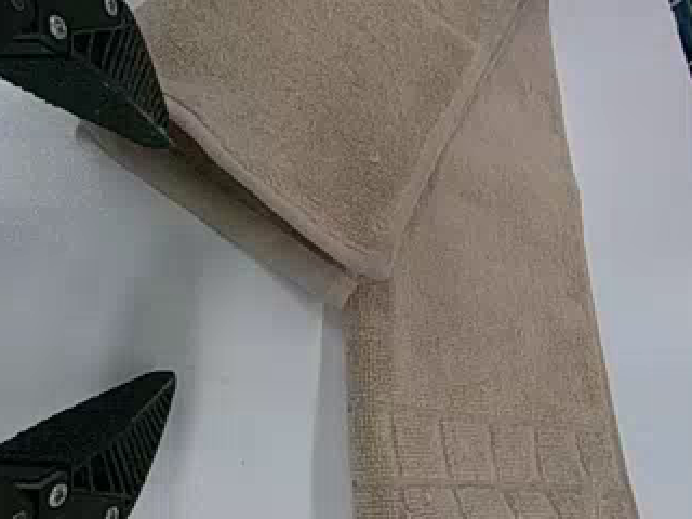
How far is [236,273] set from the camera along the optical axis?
0.690 feet

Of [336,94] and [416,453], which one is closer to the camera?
[416,453]

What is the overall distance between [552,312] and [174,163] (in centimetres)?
21.6

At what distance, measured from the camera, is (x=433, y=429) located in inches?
8.14

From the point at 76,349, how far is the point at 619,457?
10.58 inches

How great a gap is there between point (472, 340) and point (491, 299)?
2.8 cm

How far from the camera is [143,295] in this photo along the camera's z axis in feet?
0.630

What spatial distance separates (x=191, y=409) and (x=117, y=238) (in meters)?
0.076

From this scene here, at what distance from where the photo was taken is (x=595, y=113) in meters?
0.363

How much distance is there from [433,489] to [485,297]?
102 mm

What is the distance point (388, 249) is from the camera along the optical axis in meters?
0.225

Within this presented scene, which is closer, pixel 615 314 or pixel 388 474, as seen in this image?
pixel 388 474

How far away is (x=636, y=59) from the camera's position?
421mm

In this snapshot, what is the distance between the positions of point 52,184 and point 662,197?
41.0 centimetres

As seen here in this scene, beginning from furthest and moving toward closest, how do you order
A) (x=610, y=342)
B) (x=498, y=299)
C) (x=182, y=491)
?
(x=610, y=342), (x=498, y=299), (x=182, y=491)

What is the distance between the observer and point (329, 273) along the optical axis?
219 millimetres

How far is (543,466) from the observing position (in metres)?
0.224

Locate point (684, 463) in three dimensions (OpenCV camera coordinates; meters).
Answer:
(0.206, 0.125, 0.279)

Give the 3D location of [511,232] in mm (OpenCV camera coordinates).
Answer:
(98, -16, 275)

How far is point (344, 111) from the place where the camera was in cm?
25.1

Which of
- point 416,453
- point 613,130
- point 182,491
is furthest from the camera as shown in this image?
point 613,130

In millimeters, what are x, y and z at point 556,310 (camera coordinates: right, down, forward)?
(122, 29, 268)
